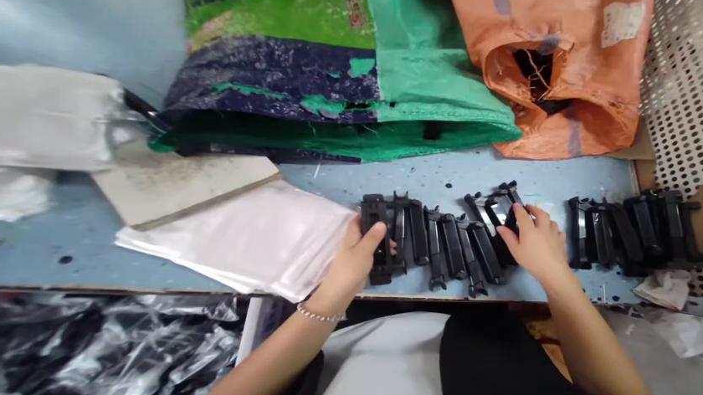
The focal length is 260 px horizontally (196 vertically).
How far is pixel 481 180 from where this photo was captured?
43.6 centimetres

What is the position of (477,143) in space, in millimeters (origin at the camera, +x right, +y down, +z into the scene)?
(228, -136, 458)

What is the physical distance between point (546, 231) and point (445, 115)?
27.1 centimetres

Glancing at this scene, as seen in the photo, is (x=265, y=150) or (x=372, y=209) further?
(x=265, y=150)

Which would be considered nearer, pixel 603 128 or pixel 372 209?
pixel 372 209

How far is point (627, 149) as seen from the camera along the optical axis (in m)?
0.408

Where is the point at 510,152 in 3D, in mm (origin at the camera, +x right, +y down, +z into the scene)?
(288, -115, 438)

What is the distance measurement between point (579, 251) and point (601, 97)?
1.317ft

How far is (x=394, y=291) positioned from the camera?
15.13 inches

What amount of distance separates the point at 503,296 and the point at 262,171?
44.5cm

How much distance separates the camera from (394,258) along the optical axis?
38.6 cm

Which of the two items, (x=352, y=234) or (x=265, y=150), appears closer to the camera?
(x=352, y=234)

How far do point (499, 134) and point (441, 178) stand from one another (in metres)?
0.165

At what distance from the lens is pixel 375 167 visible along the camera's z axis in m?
0.472

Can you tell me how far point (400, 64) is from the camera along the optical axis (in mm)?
365

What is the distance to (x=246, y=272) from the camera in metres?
0.417

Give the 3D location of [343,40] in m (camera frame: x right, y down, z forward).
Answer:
(-0.005, -0.317, 0.457)

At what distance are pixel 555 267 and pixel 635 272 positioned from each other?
0.221m

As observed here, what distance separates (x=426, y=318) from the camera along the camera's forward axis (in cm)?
40.8

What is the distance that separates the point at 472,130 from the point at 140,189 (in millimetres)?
513

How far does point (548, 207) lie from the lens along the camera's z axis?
397 millimetres
